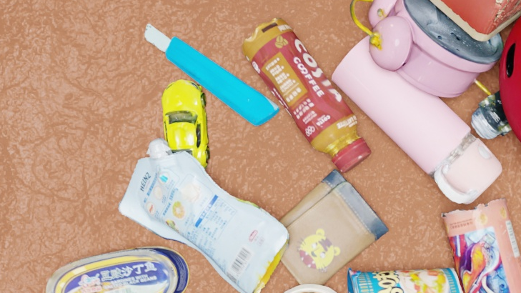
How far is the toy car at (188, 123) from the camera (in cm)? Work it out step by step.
Edges: (197, 84), (204, 168)
True size across the view ≈ 9.3 cm
Size in the image = sqrt((204 - 197)^2 + (168 - 84)^2) = 84 px
Focal length ≈ 660 px
Distance from the camera = focal length * true size / size in the image = 660 * 9.3 / 84 = 73.1 cm
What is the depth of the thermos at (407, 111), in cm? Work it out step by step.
Edges: (348, 52), (485, 190)
True size across the view ≈ 20.2 cm
Size in the image = sqrt((485 - 348)^2 + (190 - 52)^2) = 194 px
Distance from the camera = focal length * true size / size in the image = 660 * 20.2 / 194 = 68.7 cm
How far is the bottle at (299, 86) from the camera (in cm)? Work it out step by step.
Edges: (257, 26), (358, 163)
True size across the view ≈ 18.3 cm
Size in the image = sqrt((358 - 257)^2 + (163 - 26)^2) = 170 px
Distance from the camera = focal length * true size / size in the image = 660 * 18.3 / 170 = 71.0 cm
